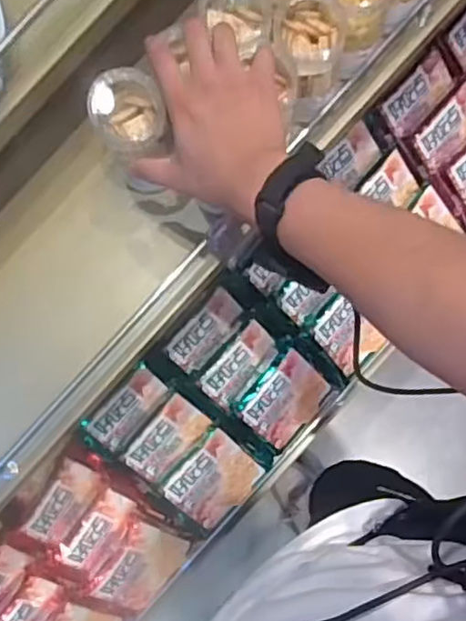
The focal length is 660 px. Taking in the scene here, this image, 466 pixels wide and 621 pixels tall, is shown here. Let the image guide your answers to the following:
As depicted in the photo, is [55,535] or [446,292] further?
[55,535]

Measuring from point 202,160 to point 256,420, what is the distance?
0.427m

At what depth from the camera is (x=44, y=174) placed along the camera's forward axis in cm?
77.3

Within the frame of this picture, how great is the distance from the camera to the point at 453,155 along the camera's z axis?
0.978m

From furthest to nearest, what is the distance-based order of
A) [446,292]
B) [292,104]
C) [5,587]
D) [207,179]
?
[5,587] > [292,104] > [207,179] > [446,292]

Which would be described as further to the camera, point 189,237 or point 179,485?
point 179,485

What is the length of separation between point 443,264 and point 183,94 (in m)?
0.281

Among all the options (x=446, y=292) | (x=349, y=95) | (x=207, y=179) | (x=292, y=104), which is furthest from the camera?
(x=349, y=95)

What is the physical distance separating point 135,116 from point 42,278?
213 millimetres

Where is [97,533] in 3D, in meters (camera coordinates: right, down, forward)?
(-0.186, 0.310, 0.887)

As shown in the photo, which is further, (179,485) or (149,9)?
(179,485)

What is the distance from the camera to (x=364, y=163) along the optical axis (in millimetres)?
989

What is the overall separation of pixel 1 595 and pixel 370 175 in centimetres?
77.4

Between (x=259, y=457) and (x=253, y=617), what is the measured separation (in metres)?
0.514

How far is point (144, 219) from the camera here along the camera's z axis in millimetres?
736

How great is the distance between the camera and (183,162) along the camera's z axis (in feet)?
1.937

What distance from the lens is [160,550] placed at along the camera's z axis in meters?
0.890

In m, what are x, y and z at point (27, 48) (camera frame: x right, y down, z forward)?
(-0.170, -0.212, 0.635)

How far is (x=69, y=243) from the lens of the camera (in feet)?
2.472

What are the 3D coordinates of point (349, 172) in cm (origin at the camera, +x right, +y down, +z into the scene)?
(17.0, -18.8, 98.7)

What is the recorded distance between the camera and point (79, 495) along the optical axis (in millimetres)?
909

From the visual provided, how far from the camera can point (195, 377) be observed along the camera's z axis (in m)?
0.932

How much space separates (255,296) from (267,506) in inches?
30.23
